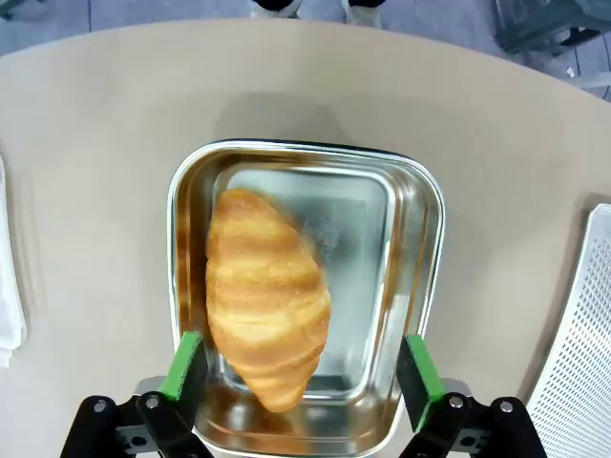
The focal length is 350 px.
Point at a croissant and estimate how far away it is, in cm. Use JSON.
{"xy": [265, 297], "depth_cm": 16.7}
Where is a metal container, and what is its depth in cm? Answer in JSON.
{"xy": [420, 219], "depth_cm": 16.8}
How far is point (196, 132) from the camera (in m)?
0.189
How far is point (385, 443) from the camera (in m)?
0.183
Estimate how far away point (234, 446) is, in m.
0.189
